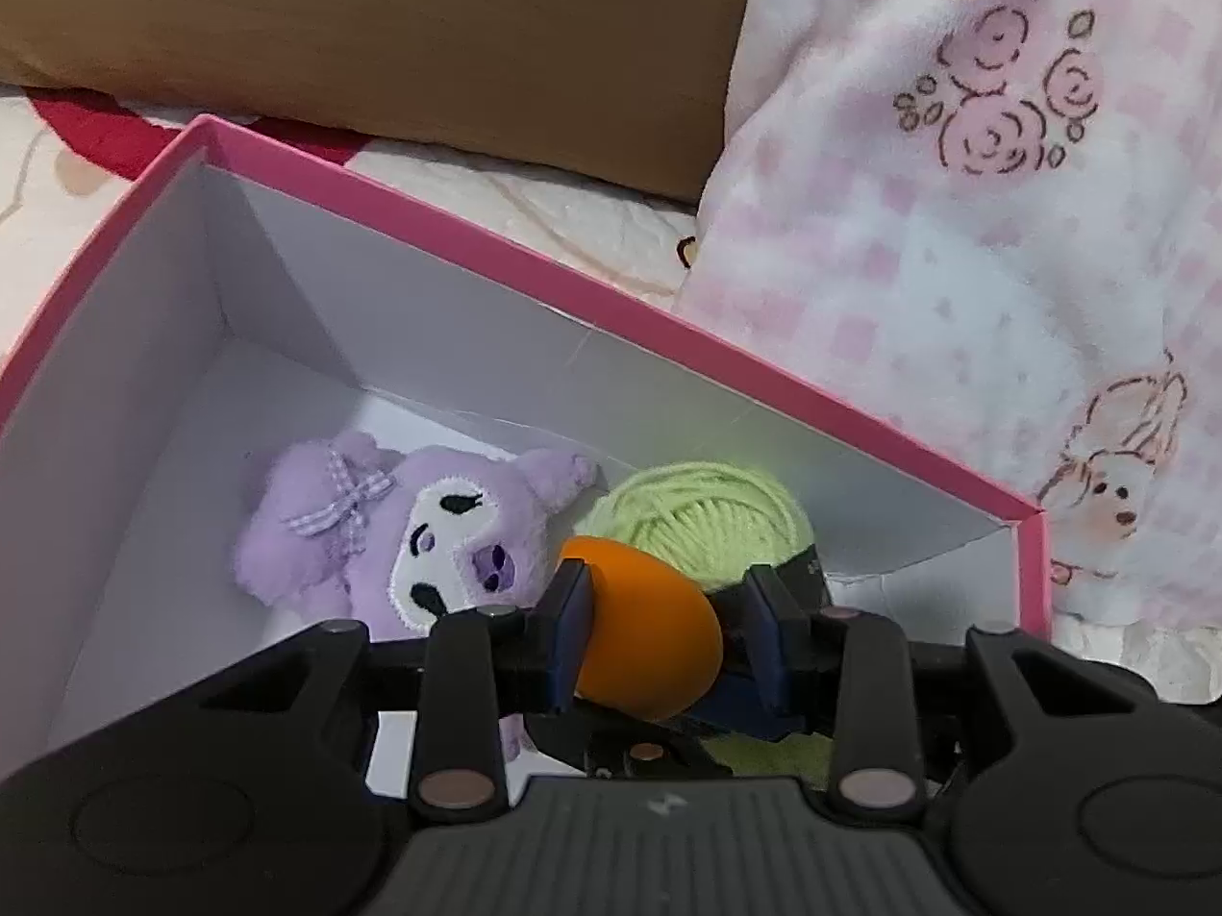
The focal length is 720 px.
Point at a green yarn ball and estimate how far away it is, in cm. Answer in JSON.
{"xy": [714, 520], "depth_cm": 21.2}
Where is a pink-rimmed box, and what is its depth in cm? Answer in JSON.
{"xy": [261, 295], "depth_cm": 20.2}
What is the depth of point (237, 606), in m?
0.20
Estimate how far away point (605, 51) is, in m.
0.24
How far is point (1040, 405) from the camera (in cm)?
25.8
